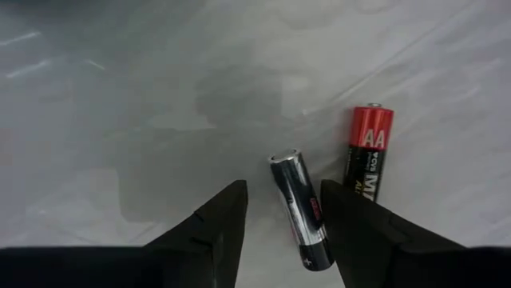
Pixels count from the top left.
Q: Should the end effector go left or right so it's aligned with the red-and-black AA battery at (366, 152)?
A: Horizontally, the red-and-black AA battery at (366, 152) is offset from the gripper to the right.
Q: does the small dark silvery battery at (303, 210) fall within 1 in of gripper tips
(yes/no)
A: Yes
